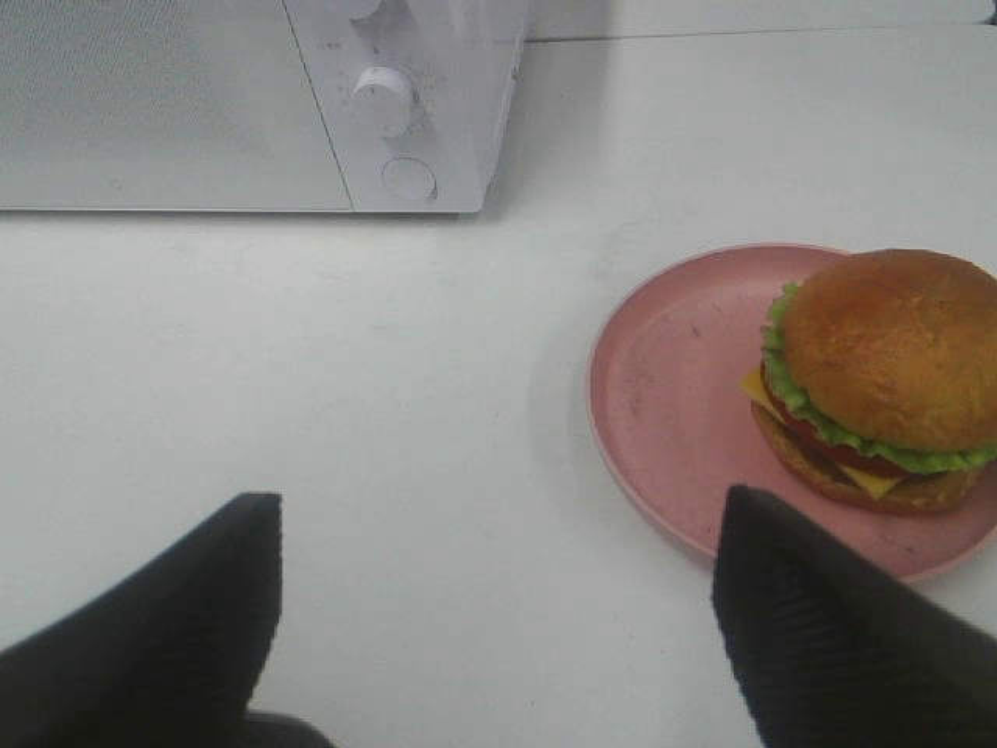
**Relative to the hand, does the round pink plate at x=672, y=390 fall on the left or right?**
Right.

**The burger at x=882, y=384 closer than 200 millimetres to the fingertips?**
no

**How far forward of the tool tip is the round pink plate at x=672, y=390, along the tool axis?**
Close to 292 millimetres.

